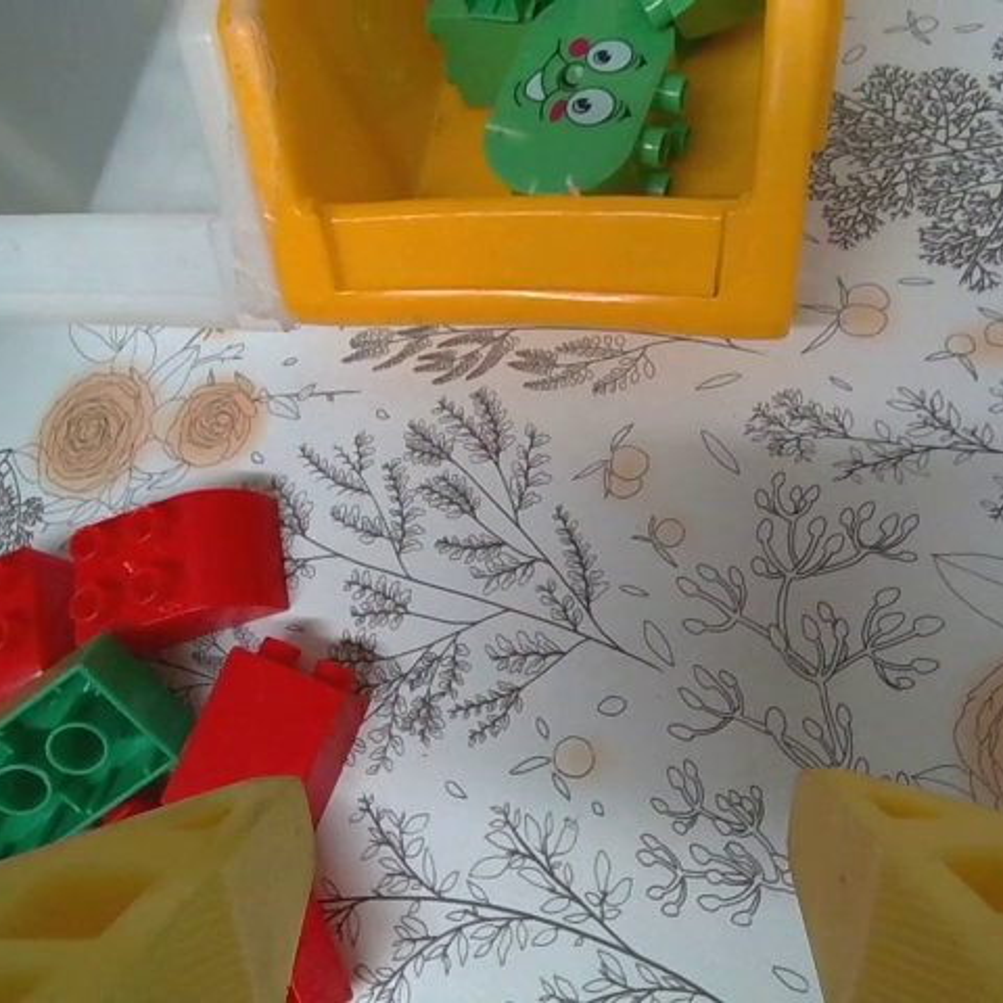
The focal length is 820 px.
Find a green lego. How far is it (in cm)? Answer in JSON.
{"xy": [584, 124], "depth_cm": 19.1}
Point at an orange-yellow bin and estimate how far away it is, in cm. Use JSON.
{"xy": [393, 220], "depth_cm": 18.2}
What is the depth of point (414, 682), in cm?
19.2
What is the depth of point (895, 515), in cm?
17.9
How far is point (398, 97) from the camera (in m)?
0.218
